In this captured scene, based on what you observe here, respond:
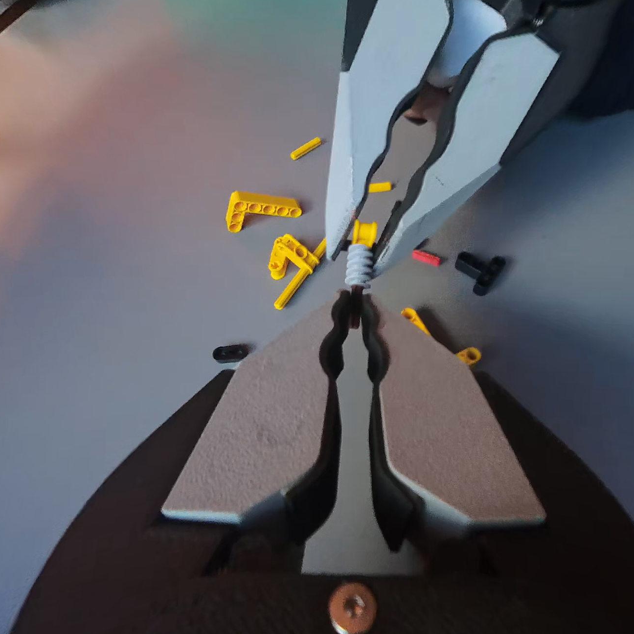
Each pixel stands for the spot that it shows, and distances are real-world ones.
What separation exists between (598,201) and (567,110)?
0.09m

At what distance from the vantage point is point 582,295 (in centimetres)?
19.3

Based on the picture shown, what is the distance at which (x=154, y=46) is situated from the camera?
0.35 meters

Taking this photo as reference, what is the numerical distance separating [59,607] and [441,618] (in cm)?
5.1

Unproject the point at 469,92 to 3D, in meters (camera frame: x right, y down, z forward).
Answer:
(0.055, -0.078, 0.137)

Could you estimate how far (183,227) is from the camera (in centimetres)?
24.5

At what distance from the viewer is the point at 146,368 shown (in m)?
0.20

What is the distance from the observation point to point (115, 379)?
7.82 inches

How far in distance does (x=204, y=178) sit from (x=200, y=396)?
20.8 cm

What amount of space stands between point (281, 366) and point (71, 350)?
0.16 meters

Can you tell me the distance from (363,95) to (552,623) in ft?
0.49

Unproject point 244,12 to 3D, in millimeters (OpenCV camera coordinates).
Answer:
(-59, -265, 367)

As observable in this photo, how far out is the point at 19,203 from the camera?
26.8 centimetres

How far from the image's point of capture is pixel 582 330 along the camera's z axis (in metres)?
0.18

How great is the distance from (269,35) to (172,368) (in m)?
0.30

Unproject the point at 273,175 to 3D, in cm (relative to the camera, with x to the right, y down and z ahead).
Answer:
(-2.5, -8.9, 26.0)

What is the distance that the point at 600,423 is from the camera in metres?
0.16

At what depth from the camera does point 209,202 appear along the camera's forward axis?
0.831ft
